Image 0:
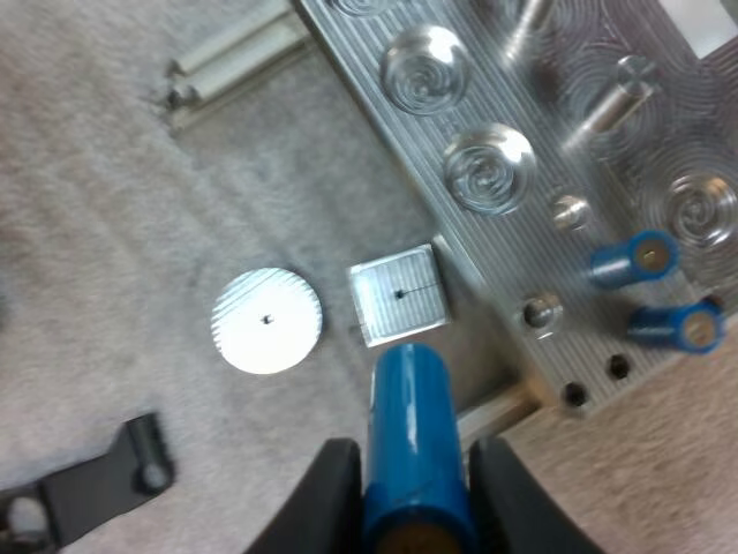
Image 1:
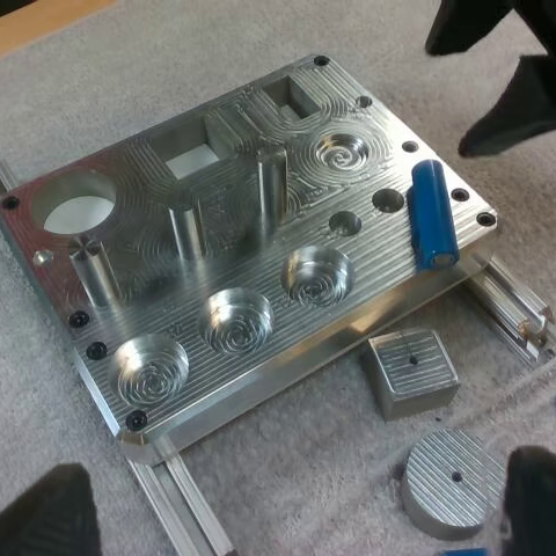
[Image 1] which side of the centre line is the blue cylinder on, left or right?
Right.

